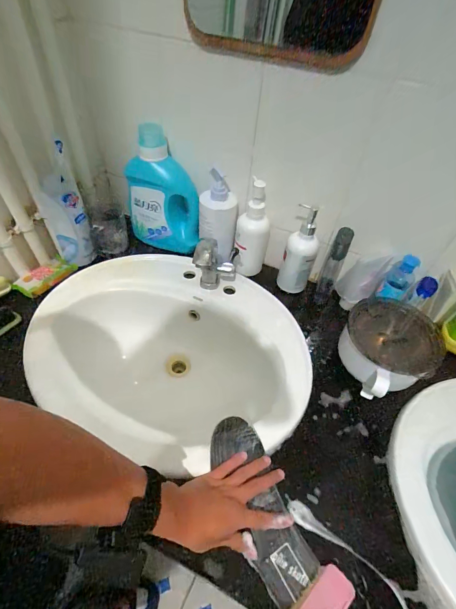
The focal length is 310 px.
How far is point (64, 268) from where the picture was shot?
27.32 inches

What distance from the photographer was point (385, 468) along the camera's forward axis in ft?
1.579

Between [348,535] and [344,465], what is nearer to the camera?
[348,535]

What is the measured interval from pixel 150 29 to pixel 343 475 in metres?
0.734

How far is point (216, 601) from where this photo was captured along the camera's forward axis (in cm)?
92.4

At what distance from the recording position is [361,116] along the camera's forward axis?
49.6 cm

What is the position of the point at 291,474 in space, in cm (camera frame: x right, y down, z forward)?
(9.7, 25.7, 46.9)

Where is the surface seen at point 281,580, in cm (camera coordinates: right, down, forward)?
(6.7, 34.4, 38.6)

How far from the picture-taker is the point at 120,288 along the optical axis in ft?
2.226

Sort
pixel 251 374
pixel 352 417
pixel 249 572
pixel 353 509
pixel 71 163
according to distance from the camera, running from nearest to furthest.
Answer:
pixel 249 572
pixel 353 509
pixel 352 417
pixel 251 374
pixel 71 163

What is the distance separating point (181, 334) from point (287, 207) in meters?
0.359

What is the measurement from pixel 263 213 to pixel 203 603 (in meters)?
1.123

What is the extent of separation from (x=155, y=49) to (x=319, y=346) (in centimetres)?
62.9

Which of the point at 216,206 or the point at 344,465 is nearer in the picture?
the point at 344,465

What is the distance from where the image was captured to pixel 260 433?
1.617 ft

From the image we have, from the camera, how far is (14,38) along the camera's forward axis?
57.8 centimetres

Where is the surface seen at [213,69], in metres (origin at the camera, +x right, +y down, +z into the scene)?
(-0.026, -0.406, 0.534)

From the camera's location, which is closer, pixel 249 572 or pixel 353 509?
pixel 249 572

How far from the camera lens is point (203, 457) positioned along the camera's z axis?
469 mm

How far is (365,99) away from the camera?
1.557 feet

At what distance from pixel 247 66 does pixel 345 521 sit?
0.710 meters

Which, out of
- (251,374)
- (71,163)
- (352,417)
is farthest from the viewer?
(71,163)

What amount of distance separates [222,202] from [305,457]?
19.66 inches
